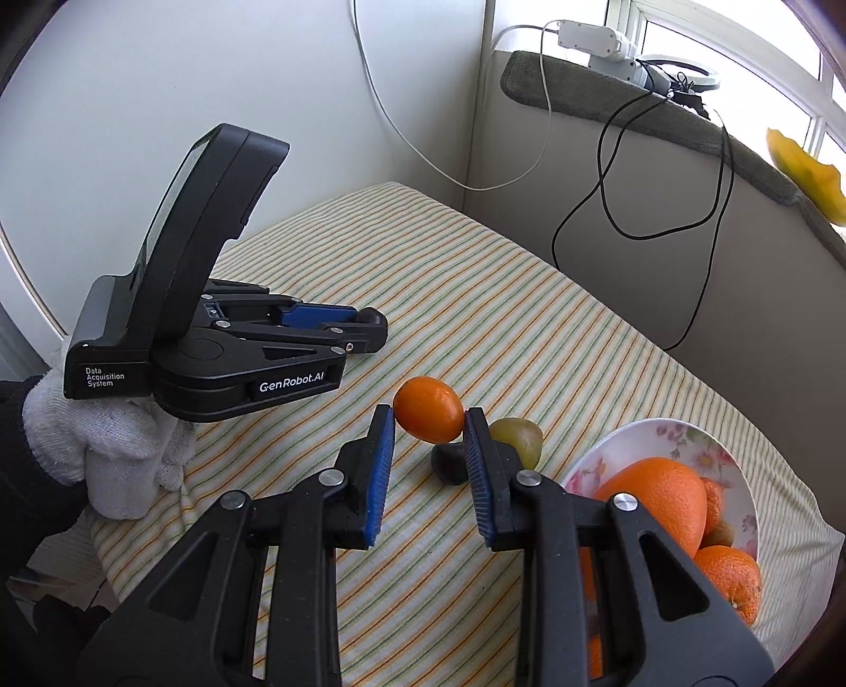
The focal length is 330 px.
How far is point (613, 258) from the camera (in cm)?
38.9
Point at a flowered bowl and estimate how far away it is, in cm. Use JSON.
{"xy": [677, 439], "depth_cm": 14.6}
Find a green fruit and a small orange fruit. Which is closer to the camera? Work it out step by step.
Green fruit: pixel (518, 433), depth ≈ 15.3 cm
Small orange fruit: pixel (427, 406), depth ≈ 11.6 cm
Depths: 11.6 < 15.3
Closer: small orange fruit
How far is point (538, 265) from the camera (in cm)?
28.0
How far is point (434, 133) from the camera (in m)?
0.400
